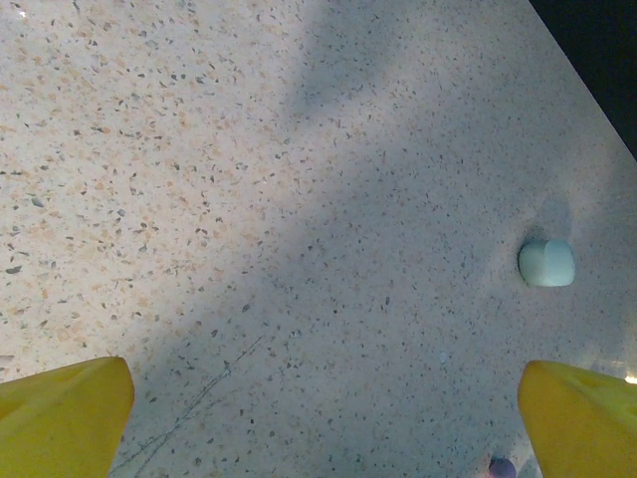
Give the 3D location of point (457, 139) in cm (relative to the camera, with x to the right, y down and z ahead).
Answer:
(11.2, -7.9, 31.2)

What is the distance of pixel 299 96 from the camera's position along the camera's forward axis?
8.85 inches

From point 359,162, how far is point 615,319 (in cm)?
40.6

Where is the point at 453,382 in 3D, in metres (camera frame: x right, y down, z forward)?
(0.093, 0.100, 0.267)

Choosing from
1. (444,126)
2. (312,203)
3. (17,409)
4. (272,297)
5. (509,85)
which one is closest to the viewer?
(17,409)

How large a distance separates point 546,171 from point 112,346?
0.417 metres

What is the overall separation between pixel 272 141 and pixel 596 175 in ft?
1.510

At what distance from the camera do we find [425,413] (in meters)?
0.247

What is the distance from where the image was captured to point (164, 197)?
0.172 m

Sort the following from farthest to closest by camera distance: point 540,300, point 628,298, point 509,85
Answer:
point 628,298 > point 509,85 > point 540,300

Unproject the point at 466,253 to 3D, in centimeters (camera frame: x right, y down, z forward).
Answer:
(11.3, 1.1, 29.6)

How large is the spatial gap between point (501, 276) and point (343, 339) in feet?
0.566

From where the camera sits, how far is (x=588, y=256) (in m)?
0.429

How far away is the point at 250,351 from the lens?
0.185 m

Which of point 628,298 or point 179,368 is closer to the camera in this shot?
point 179,368

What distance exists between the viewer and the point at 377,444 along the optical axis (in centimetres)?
22.1

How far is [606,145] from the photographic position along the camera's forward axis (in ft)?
1.692

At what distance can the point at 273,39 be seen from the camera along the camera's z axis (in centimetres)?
22.0

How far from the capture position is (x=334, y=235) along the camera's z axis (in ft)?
0.739

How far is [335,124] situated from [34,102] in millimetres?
151

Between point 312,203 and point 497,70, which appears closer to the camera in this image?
point 312,203

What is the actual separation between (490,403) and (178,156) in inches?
10.77

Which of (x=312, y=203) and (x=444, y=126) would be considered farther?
(x=444, y=126)
